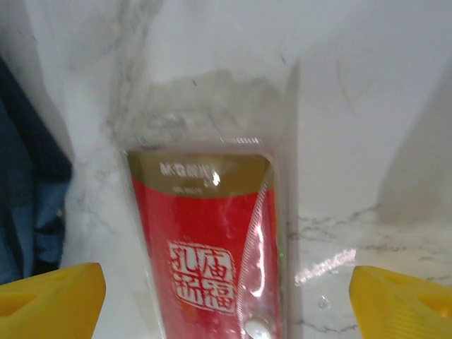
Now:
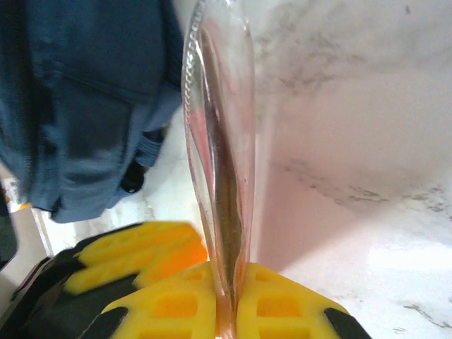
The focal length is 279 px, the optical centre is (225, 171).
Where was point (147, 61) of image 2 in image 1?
[12, 166]
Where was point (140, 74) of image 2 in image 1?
[8, 180]
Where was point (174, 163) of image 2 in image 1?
[81, 247]
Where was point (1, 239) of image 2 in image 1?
moved
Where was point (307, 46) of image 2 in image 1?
[142, 123]
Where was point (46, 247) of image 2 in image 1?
out of view
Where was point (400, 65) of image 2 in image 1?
[206, 125]
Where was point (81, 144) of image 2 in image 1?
out of view
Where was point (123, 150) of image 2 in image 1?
[16, 254]
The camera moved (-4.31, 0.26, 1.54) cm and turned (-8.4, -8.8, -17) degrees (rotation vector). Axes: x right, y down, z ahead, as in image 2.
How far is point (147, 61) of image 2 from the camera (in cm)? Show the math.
Match in image 1: (12, 166)
Lens distortion: small
Without the rotation = (12, 166) rotated by (8.4, 8.8, 17) degrees = (83, 75)
Parallax in x = 83 - 147 = -64 px
Pixels from centre = 83 - 225 = -142 px
Depth = (focal length * move right - pixels from centre * move ahead) / parallax = (279 * (-4.31) - (-142) * 1.54) / (-64) = (-1202.49 - (-218.68)) / (-64) = -983.81 / (-64) = 15.4 cm
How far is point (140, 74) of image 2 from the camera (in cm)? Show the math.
Match in image 1: (8, 180)
Lens distortion: small
Without the rotation = (8, 180) rotated by (8.4, 8.8, 17) degrees = (78, 87)
Parallax in x = 78 - 140 = -62 px
Pixels from centre = 78 - 225 = -147 px
Depth = (focal length * move right - pixels from centre * move ahead) / parallax = (279 * (-4.31) - (-147) * 1.54) / (-62) = (-1202.49 - (-226.38)) / (-62) = -976.11 / (-62) = 15.7 cm
